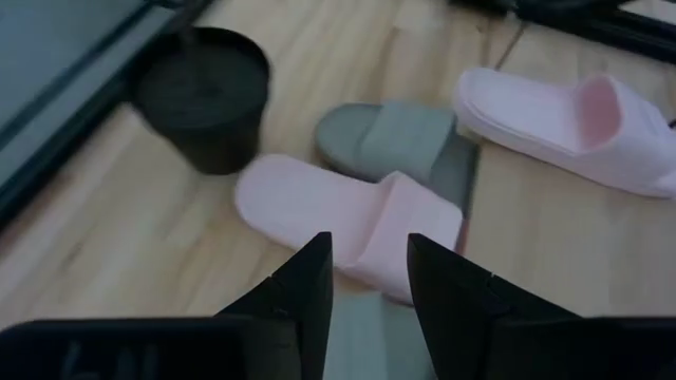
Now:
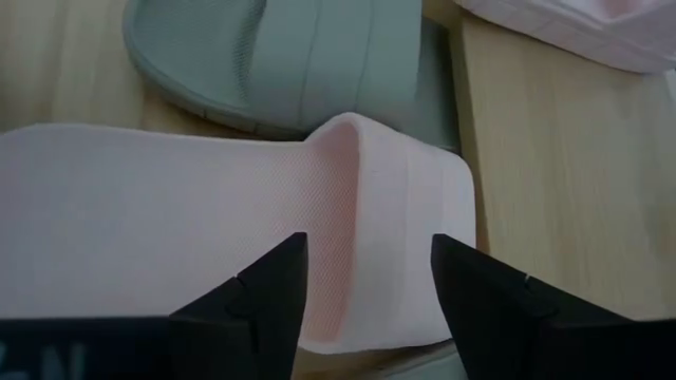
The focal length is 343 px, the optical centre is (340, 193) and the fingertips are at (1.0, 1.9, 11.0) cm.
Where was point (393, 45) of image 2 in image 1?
[427, 145]
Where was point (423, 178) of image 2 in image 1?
[426, 208]
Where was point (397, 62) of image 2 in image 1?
[427, 153]
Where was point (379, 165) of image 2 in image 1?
[402, 195]
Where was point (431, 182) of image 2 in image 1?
[431, 211]
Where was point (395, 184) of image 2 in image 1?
[408, 205]
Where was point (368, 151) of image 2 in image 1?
[398, 187]
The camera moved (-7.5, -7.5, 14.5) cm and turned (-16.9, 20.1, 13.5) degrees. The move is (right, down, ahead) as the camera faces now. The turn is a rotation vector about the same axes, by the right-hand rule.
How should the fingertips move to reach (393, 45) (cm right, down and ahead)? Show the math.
Same point in image 1: (427, 145)
Lens distortion: small
Without the rotation = (427, 145) rotated by (16.9, -20.1, -13.5) degrees = (280, 30)
Shift in x = 280 - 393 = -113 px
Pixels from centre = 280 - 340 = -60 px
Depth = (focal length * move right - pixels from centre * move ahead) / shift = (343 * (-7.5) - (-60) * 14.5) / (-113) = (-2572.5 - (-870)) / (-113) = -1702.5 / (-113) = 15.1 cm
Right of the camera = (x - centre x) * depth / focal length = (393 - 340) * 15.1 / 343 = 2.3 cm
Down from the camera = (y - centre y) * depth / focal length = (45 - 193) * 15.1 / 343 = -6.5 cm
From the fingertips = (right, down, depth) - fingertips = (2.3, -6.5, 15.1) - (1.0, 1.9, 11.0) = (1.3, -8.4, 4.1) cm
Between the fingers? no
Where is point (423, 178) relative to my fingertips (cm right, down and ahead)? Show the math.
Same point in image 1: (426, 208)
Lens distortion: small
Without the rotation = (426, 208) rotated by (16.9, -20.1, -13.5) degrees = (294, 99)
Shift in x = 294 - 423 = -129 px
Pixels from centre = 294 - 340 = -46 px
Depth = (focal length * move right - pixels from centre * move ahead) / shift = (343 * (-7.5) - (-46) * 14.5) / (-129) = (-2572.5 - (-667)) / (-129) = -1905.5 / (-129) = 14.8 cm
Right of the camera = (x - centre x) * depth / focal length = (423 - 340) * 14.8 / 343 = 3.6 cm
Down from the camera = (y - centre y) * depth / focal length = (178 - 193) * 14.8 / 343 = -0.6 cm
From the fingertips = (right, down, depth) - fingertips = (3.6, -0.6, 14.8) - (1.0, 1.9, 11.0) = (2.6, -2.5, 3.8) cm
Between the fingers? no
